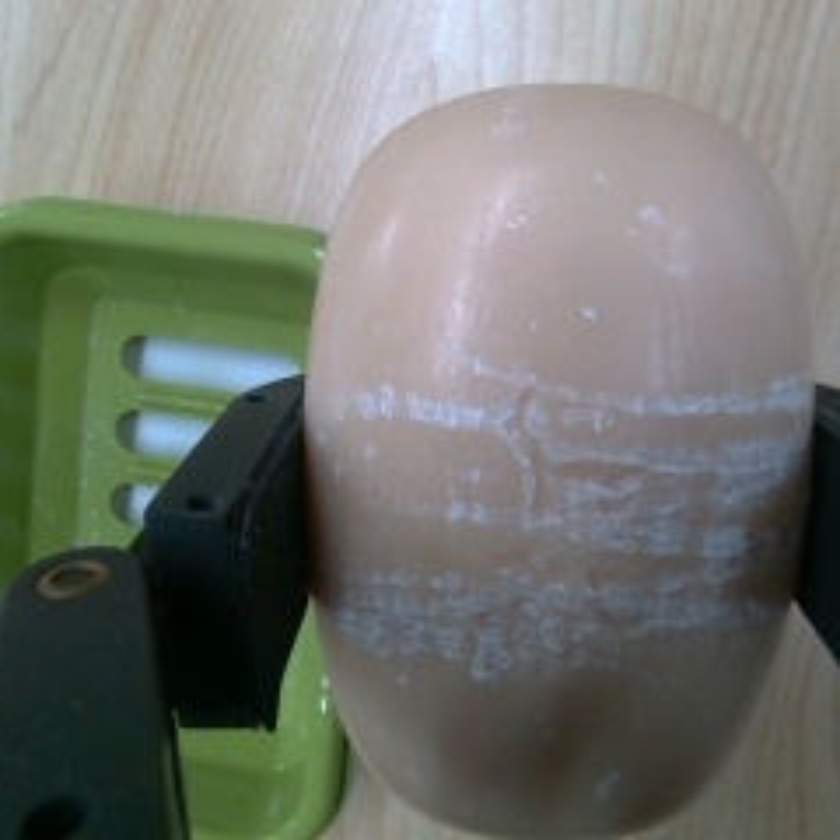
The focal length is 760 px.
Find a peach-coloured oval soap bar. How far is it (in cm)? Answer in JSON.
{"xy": [554, 435], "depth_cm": 6.9}
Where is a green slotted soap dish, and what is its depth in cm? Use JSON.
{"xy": [22, 330], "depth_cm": 17.0}
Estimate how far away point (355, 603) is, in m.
0.078
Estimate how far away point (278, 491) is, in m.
0.077
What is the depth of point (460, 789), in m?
0.079
